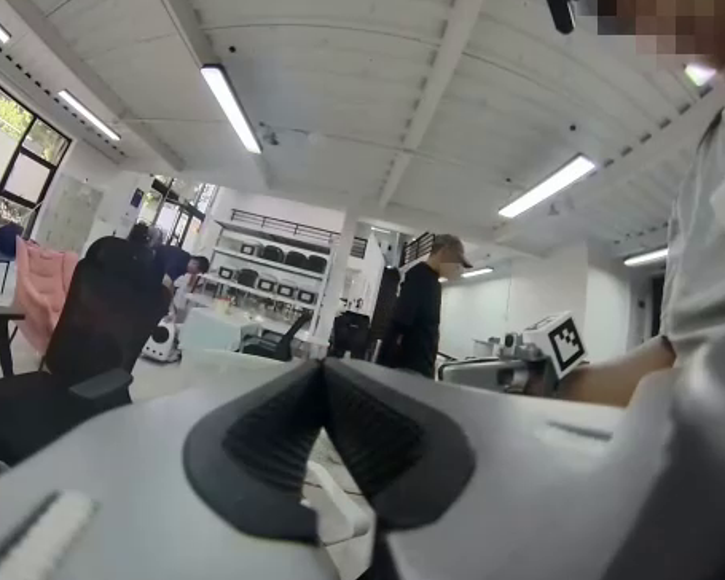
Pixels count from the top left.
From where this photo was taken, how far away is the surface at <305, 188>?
It's about 142.0 inches away.
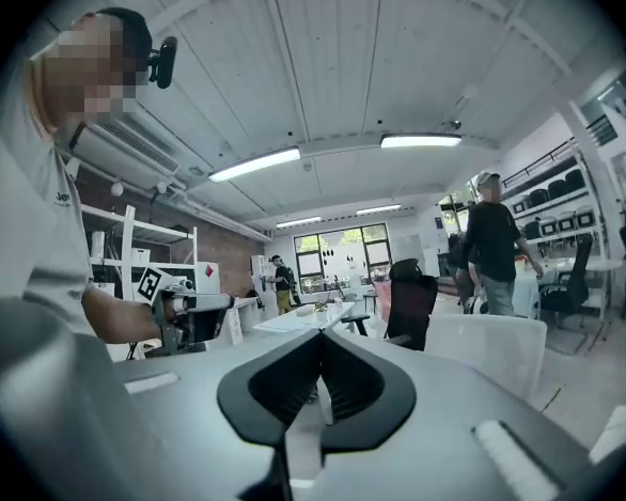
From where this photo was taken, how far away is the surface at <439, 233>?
It's about 180.3 inches away.
